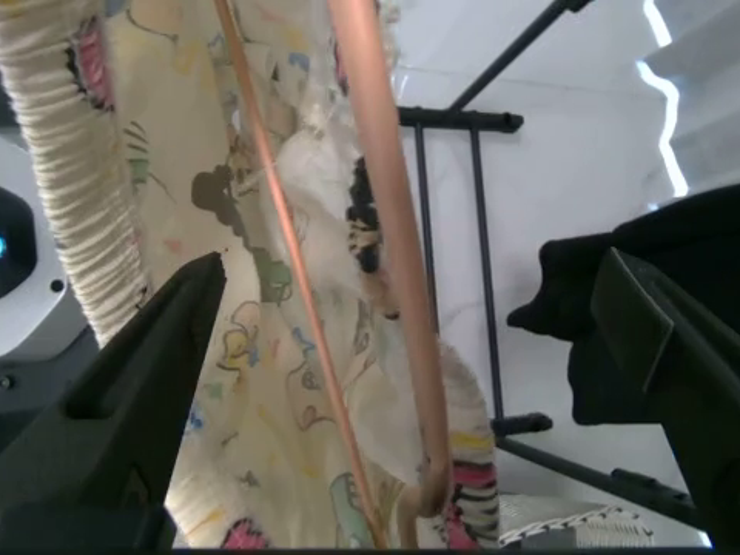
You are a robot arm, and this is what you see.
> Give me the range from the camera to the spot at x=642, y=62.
1338 mm
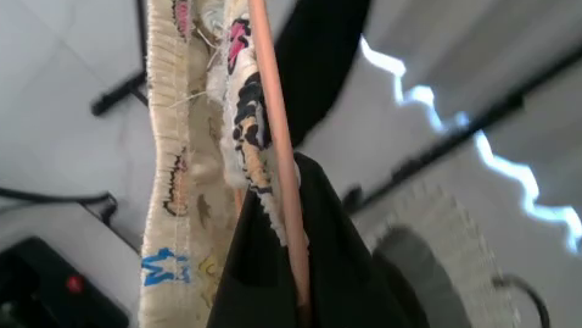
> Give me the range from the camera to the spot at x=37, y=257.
732 mm
